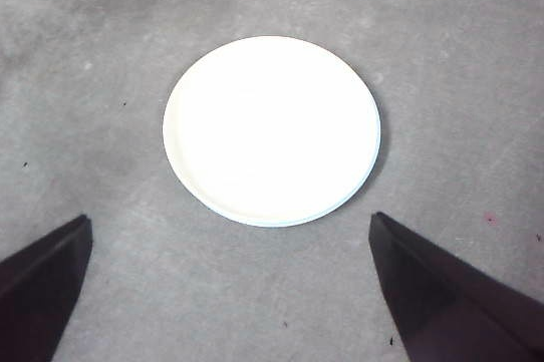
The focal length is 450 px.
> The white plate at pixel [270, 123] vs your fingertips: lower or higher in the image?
The white plate at pixel [270, 123] is higher in the image.
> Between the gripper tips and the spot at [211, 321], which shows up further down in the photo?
The spot at [211, 321] is further down in the photo.
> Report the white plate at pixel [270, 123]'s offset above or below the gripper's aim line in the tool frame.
Move the gripper 98 millimeters down.
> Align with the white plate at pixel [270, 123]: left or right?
That's right.
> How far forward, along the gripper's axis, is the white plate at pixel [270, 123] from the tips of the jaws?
The white plate at pixel [270, 123]: 323 millimeters.
